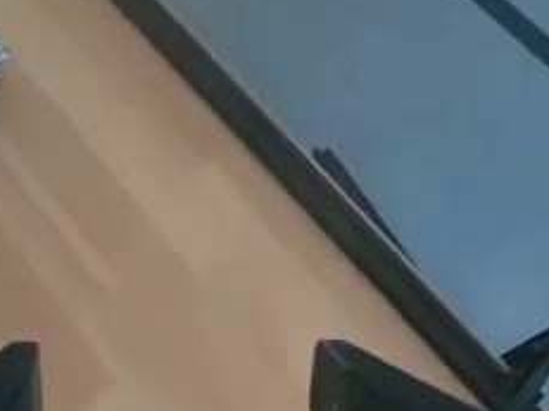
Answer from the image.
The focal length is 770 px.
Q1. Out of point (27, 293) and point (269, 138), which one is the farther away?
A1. point (269, 138)

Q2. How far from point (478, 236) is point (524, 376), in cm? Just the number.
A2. 118.4

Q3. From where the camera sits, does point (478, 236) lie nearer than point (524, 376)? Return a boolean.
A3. false

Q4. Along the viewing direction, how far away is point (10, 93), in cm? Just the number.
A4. 56.8

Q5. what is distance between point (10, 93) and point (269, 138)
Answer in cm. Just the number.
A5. 19.9

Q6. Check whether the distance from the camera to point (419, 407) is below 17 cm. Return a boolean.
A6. true

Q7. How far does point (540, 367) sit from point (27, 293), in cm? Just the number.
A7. 34.1

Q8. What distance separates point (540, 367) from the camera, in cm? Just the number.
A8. 54.7

